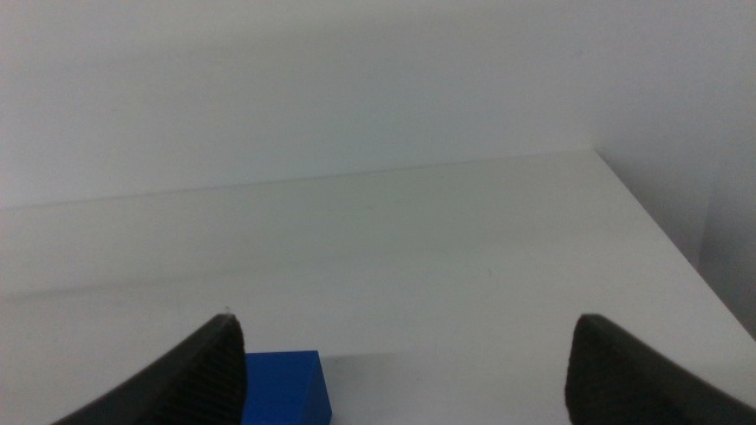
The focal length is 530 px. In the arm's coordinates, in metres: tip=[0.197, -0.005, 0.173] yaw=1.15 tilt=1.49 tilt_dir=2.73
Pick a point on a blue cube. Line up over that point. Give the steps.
Blue cube: at (281, 386)
Where the gripper would land: below the image
Offset right in the image: about -0.073 m
Offset up in the image: about 0.123 m
Image right, in the arm's axes = (cos(yaw), sin(yaw)) = (cos(1.15), sin(1.15)) = (0.408, 0.913)
Image up, in the arm's axes = (-sin(yaw), cos(yaw)) = (-0.913, 0.408)
Move = offset right * image right + offset up * image up = -0.073 * (0.408, 0.913) + 0.123 * (-0.913, 0.408) = (-0.142, -0.016) m
Target = tip + move = (0.197, -0.005) + (-0.142, -0.016) = (0.055, -0.021) m
Length of the move = sqrt((-0.142)^2 + (-0.016)^2) = 0.143 m
Lined up already (within 0.02 m)? 0.143 >= 0.02, so no
